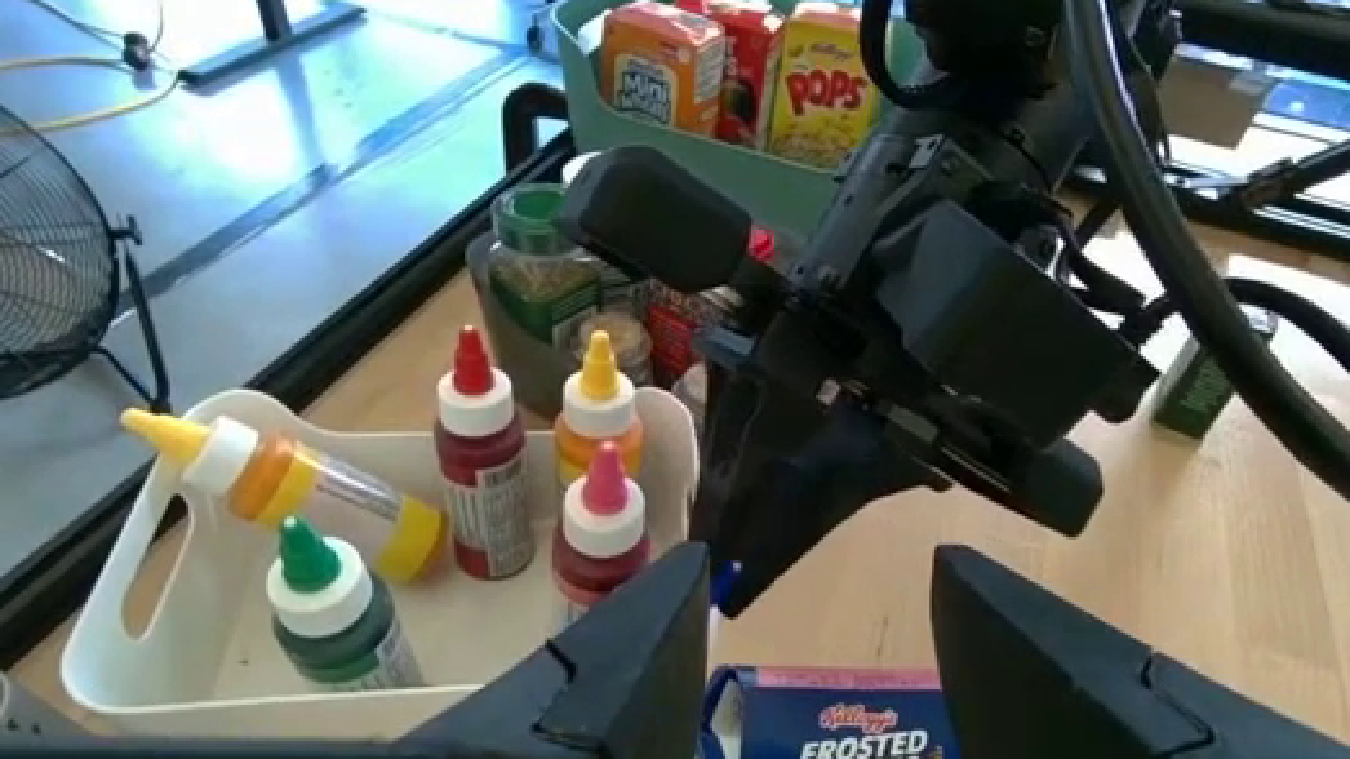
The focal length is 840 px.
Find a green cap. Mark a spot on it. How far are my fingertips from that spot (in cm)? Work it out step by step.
Where the fingertips would meet: at (818, 580), depth ≈ 11.0 cm
Green cap: at (311, 566), depth ≈ 24.3 cm
Ahead = object depth − fingertip depth = 24.3 − 11.0 = 13.3 cm
Right of the fingertips ≈ -13.6 cm
Down from the fingertips ≈ 2.0 cm
Straight-line distance = √(ahead² + right² + down²) = √(13.3² + (-13.6)² + 2.0²) = 19.1 cm
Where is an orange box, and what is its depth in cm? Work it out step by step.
Pixel: (662, 40)
Edges: (601, 49), (722, 79)
Span in pixels = √((722 − 601)² + (79 − 49)²) = 125 px
True span ≈ 8.2 cm
Depth = focal length × true span / span in pixels = 840 × 8.2 / 125 = 55.1 cm
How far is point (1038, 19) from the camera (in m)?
0.185
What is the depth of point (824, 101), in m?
0.614
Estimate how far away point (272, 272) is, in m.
1.848
